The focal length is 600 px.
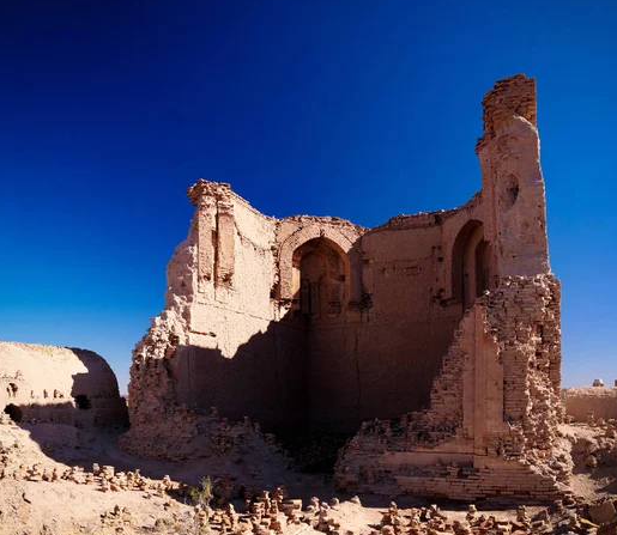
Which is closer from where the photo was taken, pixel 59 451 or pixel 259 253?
pixel 59 451

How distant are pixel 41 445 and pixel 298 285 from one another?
8779 mm

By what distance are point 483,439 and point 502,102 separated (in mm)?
6629

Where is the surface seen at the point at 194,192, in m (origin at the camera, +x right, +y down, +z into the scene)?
(-2.79, -1.85, 14.71)

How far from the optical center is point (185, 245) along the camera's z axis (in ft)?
47.6

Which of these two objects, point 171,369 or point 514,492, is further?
point 171,369

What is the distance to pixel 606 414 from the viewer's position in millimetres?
14370

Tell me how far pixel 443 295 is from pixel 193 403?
7.58 meters

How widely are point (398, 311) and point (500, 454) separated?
7.91 metres

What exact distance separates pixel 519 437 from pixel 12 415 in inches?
452

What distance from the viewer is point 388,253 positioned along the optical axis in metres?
18.1

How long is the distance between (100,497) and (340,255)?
1078 cm

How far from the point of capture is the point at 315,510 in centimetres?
945

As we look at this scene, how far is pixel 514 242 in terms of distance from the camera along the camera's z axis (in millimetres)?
11561

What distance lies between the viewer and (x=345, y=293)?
18.4 metres

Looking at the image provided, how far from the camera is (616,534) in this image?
6.05 meters

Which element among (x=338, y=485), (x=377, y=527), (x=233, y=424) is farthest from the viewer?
(x=233, y=424)

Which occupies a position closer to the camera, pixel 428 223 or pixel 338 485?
pixel 338 485

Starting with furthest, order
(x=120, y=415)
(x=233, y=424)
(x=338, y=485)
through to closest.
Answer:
(x=120, y=415) > (x=233, y=424) > (x=338, y=485)

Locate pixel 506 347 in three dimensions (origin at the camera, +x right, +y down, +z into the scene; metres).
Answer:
(3.50, 1.42, 10.49)

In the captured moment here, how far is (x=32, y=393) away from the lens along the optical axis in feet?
47.8

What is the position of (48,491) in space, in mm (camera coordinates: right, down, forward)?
(-4071, 3510, 9324)

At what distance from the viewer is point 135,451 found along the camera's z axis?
42.3 feet
